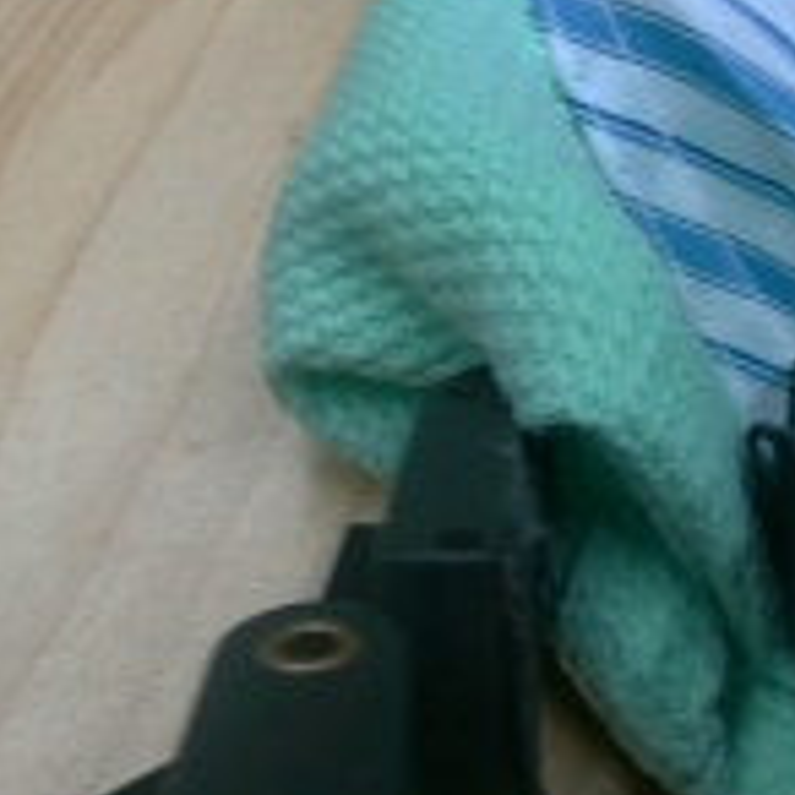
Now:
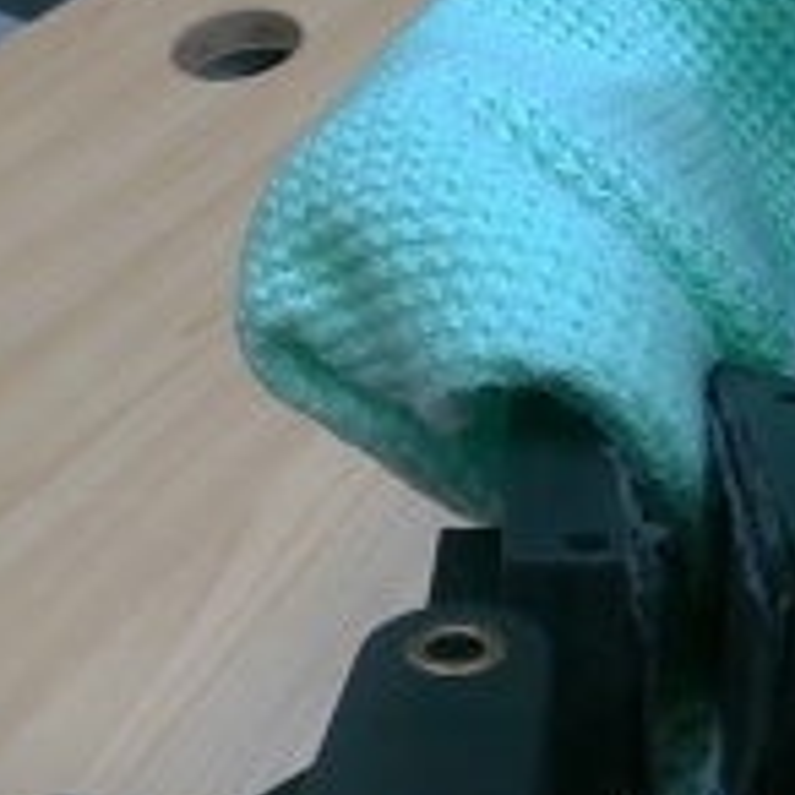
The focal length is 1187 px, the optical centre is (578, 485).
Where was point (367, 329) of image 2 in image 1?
moved
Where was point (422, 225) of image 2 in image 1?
moved
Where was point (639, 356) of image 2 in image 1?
moved
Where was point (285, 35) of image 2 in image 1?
out of view
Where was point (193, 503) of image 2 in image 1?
out of view
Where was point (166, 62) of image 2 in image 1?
out of view
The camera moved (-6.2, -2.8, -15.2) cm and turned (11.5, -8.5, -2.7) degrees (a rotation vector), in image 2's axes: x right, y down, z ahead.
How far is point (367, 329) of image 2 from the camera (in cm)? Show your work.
In image 1: it moved, so can't triangulate
Depth by eye ≈ 10.1 cm
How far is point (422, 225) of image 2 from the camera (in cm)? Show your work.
In image 1: it moved, so can't triangulate
Depth by eye ≈ 9.7 cm
